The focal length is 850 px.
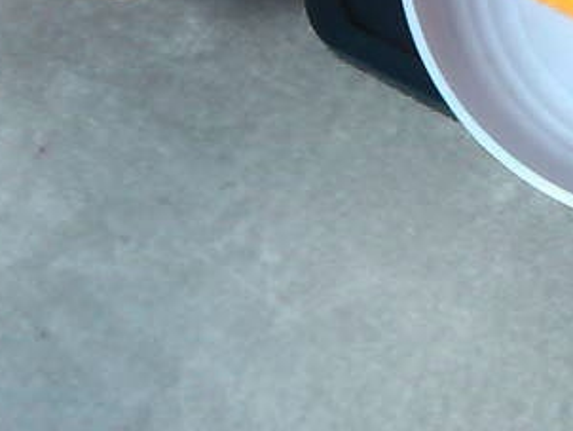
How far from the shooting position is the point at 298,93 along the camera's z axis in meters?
0.307

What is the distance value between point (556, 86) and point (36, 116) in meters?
0.198

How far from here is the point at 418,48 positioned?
0.288 meters

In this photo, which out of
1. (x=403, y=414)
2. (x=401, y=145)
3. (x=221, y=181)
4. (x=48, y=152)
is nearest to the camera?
(x=403, y=414)

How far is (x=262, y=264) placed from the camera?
299mm

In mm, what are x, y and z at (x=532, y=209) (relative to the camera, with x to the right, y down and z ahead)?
(77, -2, 264)

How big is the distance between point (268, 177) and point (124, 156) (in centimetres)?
5.9

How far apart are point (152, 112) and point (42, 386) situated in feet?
0.354

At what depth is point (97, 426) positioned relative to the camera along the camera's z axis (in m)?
0.312

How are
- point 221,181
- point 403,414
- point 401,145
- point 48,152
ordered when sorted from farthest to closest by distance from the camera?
1. point 48,152
2. point 221,181
3. point 401,145
4. point 403,414

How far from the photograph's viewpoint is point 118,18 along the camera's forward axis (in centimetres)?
34.5

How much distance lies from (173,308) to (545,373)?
13.3cm

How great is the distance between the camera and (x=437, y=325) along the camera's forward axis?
0.881 ft

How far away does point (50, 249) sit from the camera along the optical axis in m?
0.336

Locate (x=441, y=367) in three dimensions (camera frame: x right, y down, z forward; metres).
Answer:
(0.049, 0.048, 0.265)

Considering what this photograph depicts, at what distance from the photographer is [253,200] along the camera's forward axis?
306mm

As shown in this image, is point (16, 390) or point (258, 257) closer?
point (258, 257)

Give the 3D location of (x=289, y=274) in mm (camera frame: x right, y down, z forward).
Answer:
(1, 20, 294)

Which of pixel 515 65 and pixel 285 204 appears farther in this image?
pixel 285 204

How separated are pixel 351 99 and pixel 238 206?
0.054m

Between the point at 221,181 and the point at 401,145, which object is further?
the point at 221,181

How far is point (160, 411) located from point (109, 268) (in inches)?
2.22

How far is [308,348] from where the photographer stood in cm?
28.5
